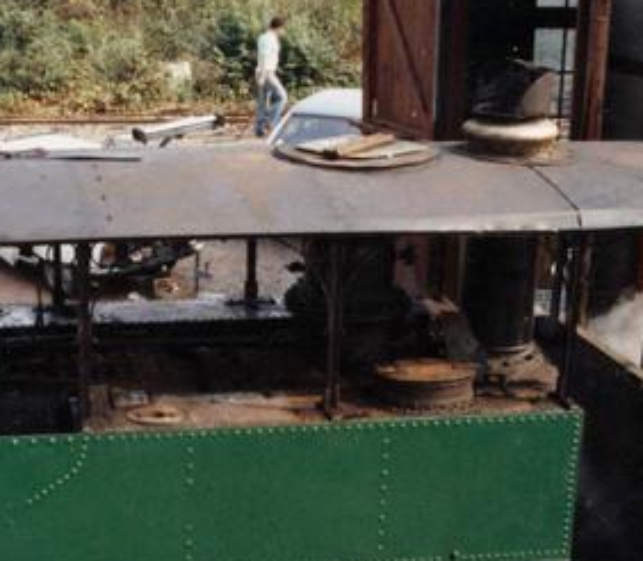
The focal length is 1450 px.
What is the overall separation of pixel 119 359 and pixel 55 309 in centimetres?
91

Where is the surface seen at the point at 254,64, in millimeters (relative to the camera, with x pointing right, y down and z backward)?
(-1311, -4200, -28517)

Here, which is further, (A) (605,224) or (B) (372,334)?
(B) (372,334)

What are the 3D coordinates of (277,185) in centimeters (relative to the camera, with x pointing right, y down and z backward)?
(-20, -43, -663)

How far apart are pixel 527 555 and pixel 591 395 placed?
1597 millimetres

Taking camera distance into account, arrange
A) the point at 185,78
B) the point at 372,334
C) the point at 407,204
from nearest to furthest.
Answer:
the point at 407,204 < the point at 372,334 < the point at 185,78

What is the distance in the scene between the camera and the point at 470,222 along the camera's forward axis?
20.8 ft

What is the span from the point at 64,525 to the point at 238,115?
19972 millimetres

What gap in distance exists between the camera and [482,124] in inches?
291

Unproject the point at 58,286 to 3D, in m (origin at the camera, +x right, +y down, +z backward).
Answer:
(-1.45, 0.03, -8.02)

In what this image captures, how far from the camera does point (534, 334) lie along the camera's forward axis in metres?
8.29

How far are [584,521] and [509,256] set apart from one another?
5.34 feet

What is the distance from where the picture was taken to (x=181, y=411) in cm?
671

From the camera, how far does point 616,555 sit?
7632mm

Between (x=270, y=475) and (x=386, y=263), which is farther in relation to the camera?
(x=386, y=263)

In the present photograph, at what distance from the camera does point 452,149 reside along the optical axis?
7.61 m

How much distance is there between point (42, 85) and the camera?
89.4 ft

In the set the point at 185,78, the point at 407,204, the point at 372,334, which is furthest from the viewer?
the point at 185,78

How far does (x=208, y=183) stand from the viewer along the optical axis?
6.66m

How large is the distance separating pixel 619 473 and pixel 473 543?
1315 millimetres

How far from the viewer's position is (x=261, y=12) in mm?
29586

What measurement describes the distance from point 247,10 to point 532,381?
76.5 feet

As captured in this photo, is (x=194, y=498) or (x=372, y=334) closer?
(x=194, y=498)
